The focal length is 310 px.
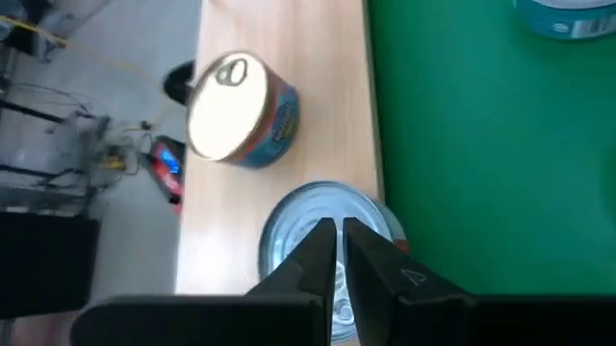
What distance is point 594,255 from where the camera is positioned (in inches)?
6.53

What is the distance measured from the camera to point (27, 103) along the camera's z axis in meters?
3.282

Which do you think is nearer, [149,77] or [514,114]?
[514,114]

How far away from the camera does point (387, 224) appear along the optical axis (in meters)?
0.152

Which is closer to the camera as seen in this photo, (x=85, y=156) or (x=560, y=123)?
(x=560, y=123)

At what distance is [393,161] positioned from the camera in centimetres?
24.0

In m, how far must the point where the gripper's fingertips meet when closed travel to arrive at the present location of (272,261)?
0.088

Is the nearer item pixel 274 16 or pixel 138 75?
pixel 274 16

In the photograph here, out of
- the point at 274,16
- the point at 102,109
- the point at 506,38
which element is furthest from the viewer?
the point at 102,109

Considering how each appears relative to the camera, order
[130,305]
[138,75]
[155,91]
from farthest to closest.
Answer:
1. [138,75]
2. [155,91]
3. [130,305]

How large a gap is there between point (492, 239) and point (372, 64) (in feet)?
0.467

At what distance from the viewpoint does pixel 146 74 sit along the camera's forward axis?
2286 mm

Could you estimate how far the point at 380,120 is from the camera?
0.830 ft

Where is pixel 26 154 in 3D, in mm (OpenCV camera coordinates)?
(-2766, -211, 2998)

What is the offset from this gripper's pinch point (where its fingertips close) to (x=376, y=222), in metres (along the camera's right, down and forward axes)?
(0.023, 0.004, 0.046)

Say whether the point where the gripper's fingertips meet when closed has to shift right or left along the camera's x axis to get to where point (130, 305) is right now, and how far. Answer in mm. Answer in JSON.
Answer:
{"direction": "left", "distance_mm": 30}

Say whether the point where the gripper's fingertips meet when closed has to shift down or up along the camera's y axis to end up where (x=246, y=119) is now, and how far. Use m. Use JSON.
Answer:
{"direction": "up", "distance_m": 0.057}

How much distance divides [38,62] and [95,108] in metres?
2.027

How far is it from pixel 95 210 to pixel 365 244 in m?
2.741

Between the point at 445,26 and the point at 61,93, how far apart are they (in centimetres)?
382.4

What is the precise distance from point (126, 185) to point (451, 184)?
2335 millimetres

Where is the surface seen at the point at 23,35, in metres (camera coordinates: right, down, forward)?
(-3.220, -1.582, 3.467)

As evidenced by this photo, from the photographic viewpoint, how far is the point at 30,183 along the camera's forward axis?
2499 mm

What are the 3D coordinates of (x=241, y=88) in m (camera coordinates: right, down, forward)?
(-0.049, -0.061, 0.220)

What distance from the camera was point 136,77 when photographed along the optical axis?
2.370 m

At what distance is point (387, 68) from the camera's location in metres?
0.260

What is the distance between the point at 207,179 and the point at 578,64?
0.926 feet
